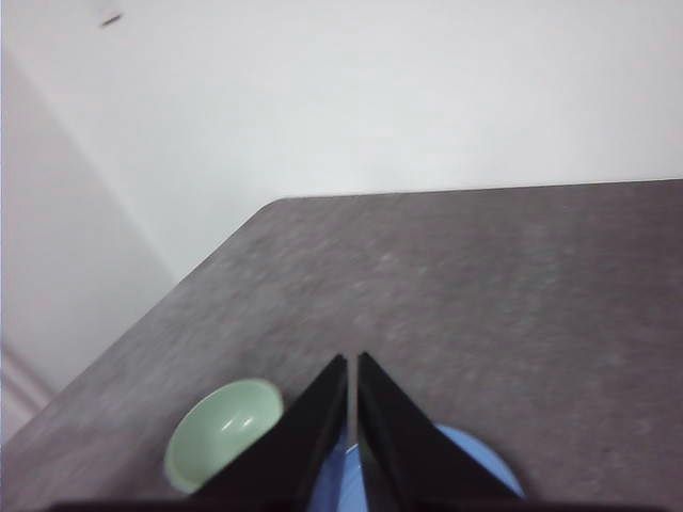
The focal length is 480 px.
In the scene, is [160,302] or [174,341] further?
[160,302]

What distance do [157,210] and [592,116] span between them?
1109mm

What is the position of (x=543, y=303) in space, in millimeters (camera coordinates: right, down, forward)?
(233, 59, 580)

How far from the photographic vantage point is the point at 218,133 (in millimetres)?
1048

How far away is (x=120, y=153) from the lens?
4.111ft

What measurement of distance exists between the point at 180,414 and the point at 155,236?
3.014 ft

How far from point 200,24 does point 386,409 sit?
95.9cm

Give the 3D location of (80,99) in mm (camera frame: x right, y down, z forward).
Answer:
(-658, -379, 1181)

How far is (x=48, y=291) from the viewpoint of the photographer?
4.307ft

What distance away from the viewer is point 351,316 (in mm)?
687

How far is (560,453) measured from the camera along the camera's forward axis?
1.414 feet

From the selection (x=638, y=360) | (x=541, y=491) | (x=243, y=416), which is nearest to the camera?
(x=541, y=491)

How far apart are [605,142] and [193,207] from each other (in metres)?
0.957

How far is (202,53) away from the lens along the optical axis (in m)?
0.929

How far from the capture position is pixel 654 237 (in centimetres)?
60.4

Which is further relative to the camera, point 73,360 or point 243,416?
point 73,360

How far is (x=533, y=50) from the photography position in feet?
2.162
